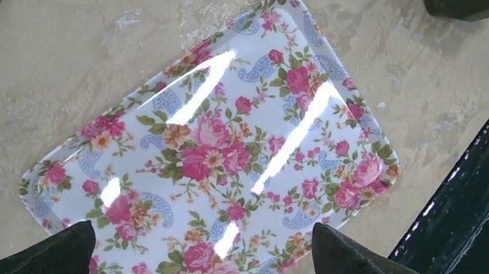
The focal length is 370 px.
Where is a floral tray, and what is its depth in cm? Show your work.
Location: (240, 150)
Edges: (147, 82), (287, 268)
Size in the image = sqrt((287 - 147)^2 + (268 - 82)^2) = 233 px
Real size: about 21.2 cm
Distance = focal length * real size / size in the image = 370 * 21.2 / 233 = 33.7 cm
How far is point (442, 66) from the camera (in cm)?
37.2
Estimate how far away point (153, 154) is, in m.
0.33
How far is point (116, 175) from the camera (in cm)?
32.4
